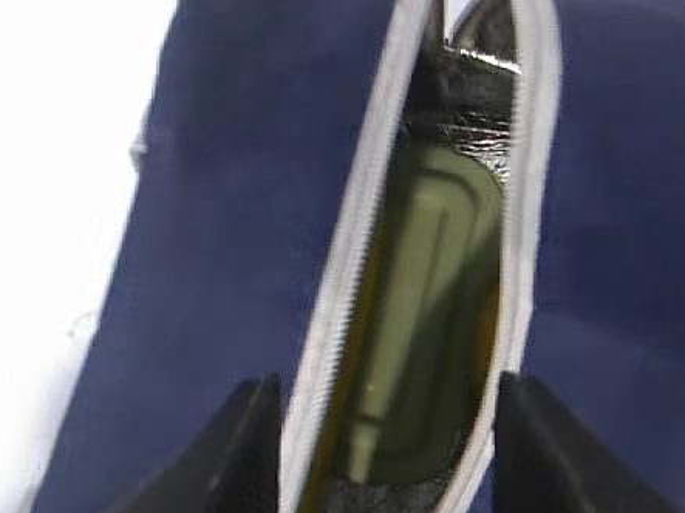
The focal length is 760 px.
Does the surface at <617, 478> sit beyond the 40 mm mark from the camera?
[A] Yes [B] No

[A]

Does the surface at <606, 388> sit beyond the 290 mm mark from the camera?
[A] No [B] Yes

[A]

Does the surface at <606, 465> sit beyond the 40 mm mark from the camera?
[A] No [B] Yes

[B]

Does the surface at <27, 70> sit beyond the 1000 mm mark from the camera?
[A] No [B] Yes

[A]

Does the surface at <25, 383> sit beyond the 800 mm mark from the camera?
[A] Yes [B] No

[B]

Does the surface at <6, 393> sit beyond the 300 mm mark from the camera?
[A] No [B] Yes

[B]

